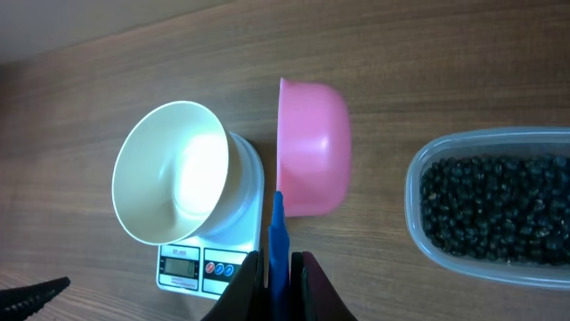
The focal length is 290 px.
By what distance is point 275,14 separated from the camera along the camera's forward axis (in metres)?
0.460

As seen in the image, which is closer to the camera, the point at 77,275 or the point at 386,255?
the point at 386,255

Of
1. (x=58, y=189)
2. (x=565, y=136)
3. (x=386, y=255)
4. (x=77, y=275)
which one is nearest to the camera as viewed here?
(x=565, y=136)

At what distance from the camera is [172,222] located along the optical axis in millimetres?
371

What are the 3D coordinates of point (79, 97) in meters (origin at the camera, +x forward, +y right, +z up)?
(0.607, -0.429, 0.132)

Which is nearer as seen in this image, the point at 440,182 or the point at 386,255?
the point at 440,182

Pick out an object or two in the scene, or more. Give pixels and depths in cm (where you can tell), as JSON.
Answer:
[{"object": "bowl", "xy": [169, 183], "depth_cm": 40.0}, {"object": "pink scoop", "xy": [312, 147]}]

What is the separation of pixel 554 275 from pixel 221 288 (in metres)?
0.321

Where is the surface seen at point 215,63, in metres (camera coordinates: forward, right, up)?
(0.483, -0.112, 0.161)

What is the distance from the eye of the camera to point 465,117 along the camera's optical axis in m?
0.319

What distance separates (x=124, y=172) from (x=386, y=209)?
0.322 metres

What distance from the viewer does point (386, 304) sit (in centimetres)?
30.3

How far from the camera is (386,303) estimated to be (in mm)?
303

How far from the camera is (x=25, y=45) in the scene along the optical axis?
2.238 ft

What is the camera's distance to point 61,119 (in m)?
0.614

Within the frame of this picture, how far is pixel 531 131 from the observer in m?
0.229

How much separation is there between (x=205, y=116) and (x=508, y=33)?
1.177 ft

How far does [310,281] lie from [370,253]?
27.6 centimetres
